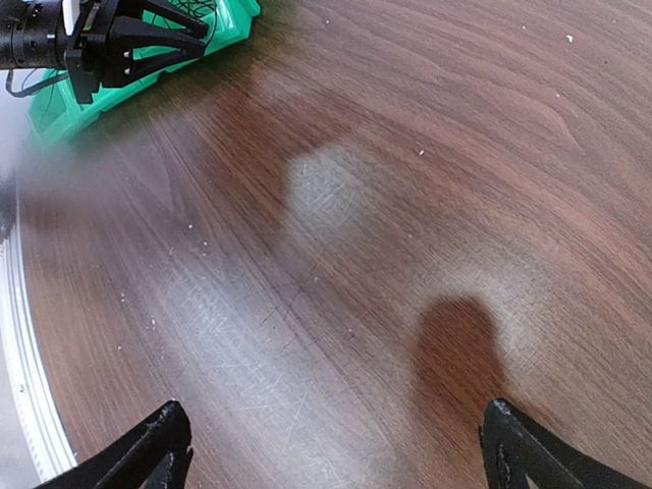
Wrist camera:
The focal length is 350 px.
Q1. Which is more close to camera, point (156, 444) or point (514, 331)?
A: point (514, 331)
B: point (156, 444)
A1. B

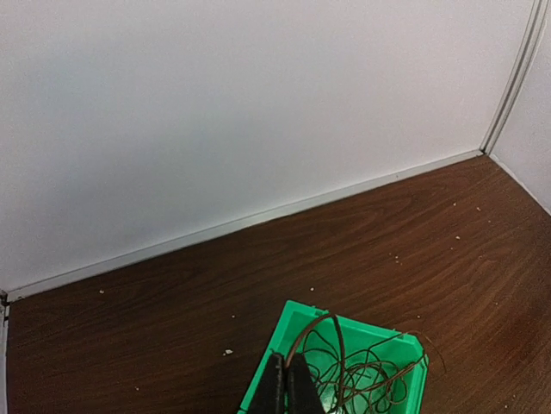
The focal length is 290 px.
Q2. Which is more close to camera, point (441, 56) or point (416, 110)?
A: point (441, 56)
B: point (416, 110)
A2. A

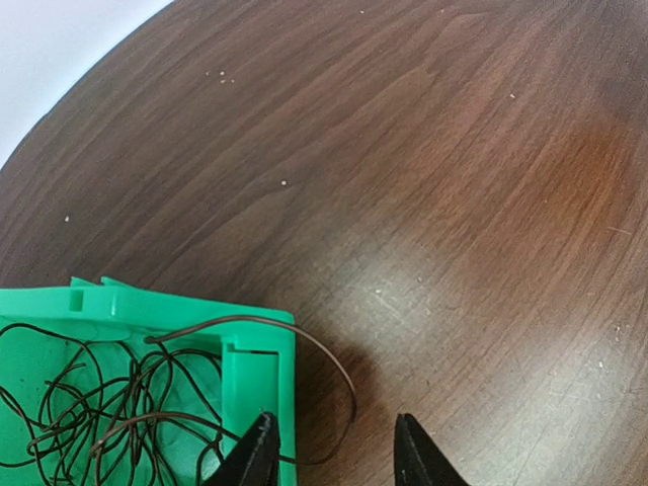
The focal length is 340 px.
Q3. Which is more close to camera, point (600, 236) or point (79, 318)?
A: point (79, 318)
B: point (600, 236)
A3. A

